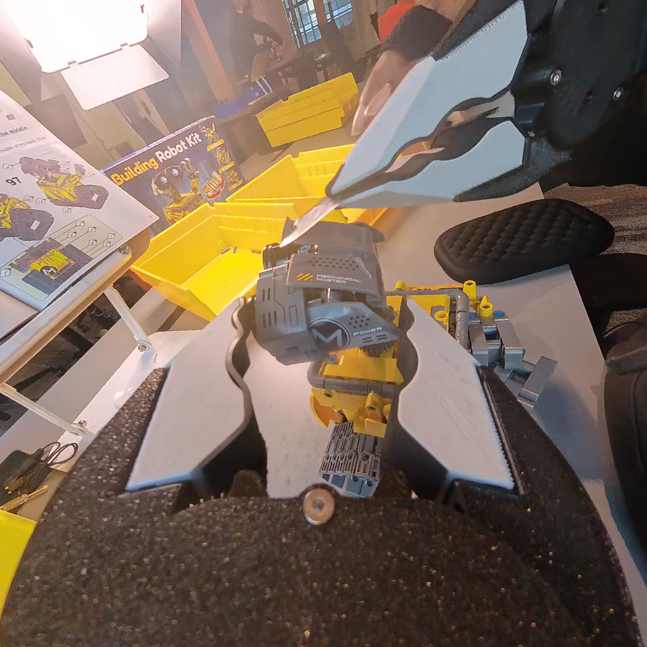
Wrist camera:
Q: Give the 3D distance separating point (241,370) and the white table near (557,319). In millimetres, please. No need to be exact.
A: 315 mm
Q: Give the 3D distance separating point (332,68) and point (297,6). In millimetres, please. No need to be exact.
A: 2532 mm
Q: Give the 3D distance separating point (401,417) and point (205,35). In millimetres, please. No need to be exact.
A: 965 mm
